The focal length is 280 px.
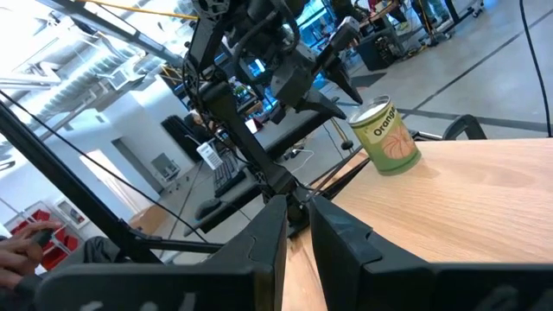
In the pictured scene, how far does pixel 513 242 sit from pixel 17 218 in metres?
4.482

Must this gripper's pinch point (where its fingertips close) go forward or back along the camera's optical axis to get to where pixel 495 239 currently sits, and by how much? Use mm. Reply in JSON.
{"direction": "forward", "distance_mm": 130}

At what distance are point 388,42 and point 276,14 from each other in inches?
192.72

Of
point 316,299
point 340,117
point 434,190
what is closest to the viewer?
point 434,190

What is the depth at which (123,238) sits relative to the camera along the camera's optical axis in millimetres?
648

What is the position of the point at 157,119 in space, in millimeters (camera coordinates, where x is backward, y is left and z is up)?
(-4926, 2062, 662)

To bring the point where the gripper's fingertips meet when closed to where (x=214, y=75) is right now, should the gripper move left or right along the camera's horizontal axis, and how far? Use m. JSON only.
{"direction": "left", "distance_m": 0.134}

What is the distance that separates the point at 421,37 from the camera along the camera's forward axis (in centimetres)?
426.1

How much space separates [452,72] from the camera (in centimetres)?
304.0

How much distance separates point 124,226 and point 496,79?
9.874ft

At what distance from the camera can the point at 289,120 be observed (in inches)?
46.12

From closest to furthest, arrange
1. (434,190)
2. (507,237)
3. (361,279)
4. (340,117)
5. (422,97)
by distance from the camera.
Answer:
(361,279) → (507,237) → (434,190) → (340,117) → (422,97)

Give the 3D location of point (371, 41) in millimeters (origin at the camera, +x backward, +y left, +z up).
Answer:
(-4663, -1643, 1935)

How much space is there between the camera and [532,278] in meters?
0.035

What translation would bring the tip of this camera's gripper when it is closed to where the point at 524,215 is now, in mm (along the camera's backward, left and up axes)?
(-133, -208, -33)

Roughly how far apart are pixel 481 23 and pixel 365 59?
1.679 metres

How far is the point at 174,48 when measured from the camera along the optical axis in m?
4.539

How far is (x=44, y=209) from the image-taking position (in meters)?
3.625

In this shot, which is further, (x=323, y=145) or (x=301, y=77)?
(x=323, y=145)

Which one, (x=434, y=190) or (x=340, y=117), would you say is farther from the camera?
(x=340, y=117)

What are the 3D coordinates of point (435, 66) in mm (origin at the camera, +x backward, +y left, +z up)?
(-3471, -2028, 1130)

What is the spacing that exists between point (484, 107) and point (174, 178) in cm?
460.5

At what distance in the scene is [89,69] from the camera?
4071 millimetres

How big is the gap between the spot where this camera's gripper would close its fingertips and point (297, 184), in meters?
0.630

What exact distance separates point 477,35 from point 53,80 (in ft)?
18.421

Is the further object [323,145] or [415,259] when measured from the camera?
[323,145]

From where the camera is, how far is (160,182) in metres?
5.038
